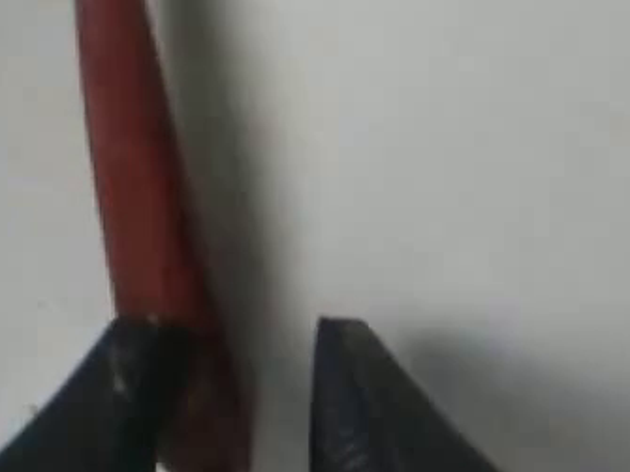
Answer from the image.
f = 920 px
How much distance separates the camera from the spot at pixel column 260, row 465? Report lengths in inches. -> 5.7
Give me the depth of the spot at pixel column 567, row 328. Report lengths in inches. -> 5.6
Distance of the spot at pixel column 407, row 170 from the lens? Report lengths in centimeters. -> 13.1
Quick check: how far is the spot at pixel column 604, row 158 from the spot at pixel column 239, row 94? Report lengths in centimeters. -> 5.2
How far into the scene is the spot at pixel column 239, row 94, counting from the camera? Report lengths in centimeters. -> 12.5
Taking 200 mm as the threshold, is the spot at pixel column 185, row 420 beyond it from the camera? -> No
